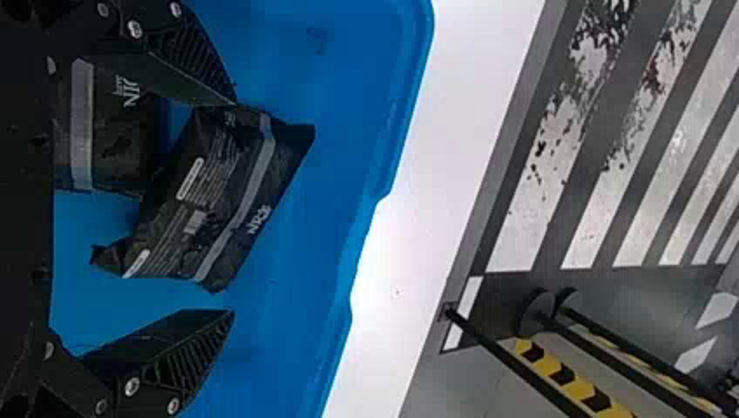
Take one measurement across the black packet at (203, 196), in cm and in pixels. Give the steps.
Physical size ≈ 11.4 cm
Edges: (156, 278), (254, 111)
Apparent size = sqrt((254 - 156)^2 + (278 - 111)^2) = 194 px
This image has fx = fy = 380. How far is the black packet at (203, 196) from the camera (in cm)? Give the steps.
Depth = focal length * physical size / apparent size = 380 * 11.4 / 194 = 22.3 cm
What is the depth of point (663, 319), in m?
3.971
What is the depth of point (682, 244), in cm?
343.4
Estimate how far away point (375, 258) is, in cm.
35.1
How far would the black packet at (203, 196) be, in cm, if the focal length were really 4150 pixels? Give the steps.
Depth = focal length * physical size / apparent size = 4150 * 11.4 / 194 = 243.9 cm
